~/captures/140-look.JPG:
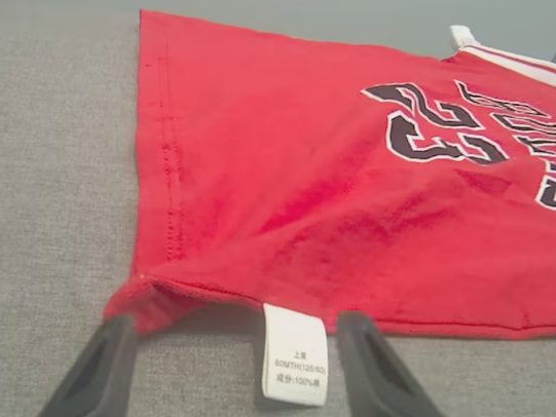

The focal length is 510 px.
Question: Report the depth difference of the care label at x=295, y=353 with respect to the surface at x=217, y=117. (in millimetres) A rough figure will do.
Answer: About -106 millimetres.

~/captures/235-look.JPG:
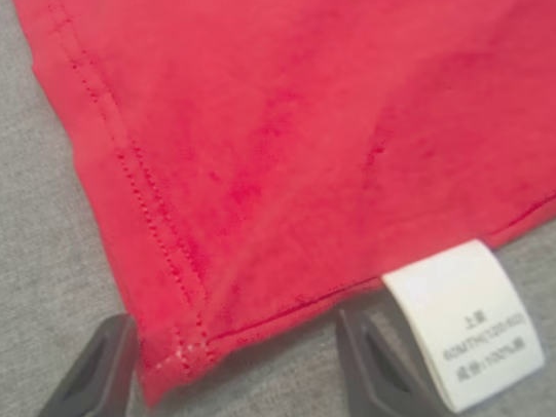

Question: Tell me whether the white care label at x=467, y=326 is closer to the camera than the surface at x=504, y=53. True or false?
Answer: True.

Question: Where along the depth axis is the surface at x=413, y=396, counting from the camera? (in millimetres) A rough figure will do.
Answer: About 80 millimetres.

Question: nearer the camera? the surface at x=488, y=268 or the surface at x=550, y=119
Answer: The surface at x=488, y=268.

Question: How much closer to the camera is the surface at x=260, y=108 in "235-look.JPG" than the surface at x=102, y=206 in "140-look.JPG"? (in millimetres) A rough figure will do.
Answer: 61 millimetres.

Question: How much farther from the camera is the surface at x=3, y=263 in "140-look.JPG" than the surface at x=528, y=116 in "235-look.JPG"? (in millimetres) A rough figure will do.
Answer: 39 millimetres.

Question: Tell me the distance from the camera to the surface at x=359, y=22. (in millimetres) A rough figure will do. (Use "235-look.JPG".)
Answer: About 161 millimetres.

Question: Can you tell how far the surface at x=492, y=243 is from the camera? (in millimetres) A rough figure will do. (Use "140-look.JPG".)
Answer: About 238 millimetres.

